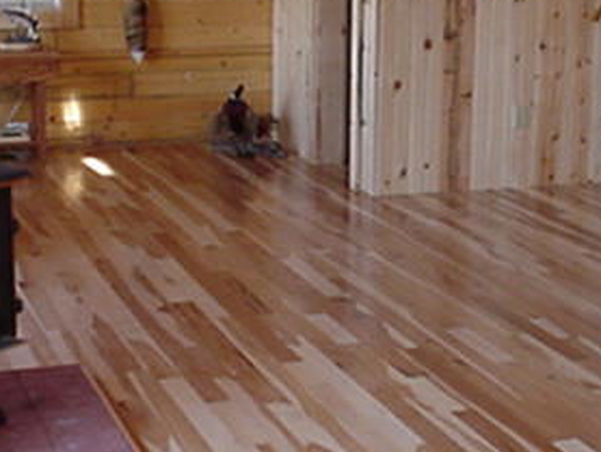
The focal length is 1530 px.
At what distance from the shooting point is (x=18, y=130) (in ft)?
28.0

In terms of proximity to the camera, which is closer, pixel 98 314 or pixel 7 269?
pixel 7 269

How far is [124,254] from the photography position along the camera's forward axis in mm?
6421

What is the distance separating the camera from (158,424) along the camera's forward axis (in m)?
4.46

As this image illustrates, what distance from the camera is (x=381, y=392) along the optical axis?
4.75 metres

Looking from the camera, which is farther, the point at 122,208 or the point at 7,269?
the point at 122,208

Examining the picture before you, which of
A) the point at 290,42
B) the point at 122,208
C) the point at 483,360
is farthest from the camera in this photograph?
the point at 290,42

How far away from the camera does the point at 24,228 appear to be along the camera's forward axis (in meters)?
6.84

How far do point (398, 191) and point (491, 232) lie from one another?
0.85m

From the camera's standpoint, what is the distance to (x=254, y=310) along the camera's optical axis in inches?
221

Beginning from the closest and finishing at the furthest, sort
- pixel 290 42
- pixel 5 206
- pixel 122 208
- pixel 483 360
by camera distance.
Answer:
pixel 5 206 → pixel 483 360 → pixel 122 208 → pixel 290 42

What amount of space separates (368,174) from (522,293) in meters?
1.88

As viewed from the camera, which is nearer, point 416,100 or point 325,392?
point 325,392

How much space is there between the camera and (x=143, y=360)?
5040 millimetres

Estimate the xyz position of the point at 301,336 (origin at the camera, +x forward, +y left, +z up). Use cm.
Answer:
(531, -1, -38)

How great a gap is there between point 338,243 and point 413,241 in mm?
340

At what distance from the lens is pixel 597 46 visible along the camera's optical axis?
787cm

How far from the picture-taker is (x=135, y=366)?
16.3 ft

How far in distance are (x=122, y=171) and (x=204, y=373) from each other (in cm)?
339

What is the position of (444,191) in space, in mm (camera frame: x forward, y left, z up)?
(7697, -726, 174)

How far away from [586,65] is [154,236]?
258cm

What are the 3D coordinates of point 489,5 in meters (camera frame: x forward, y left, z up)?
(7.61, -0.95, 1.11)

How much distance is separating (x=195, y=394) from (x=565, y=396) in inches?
44.8
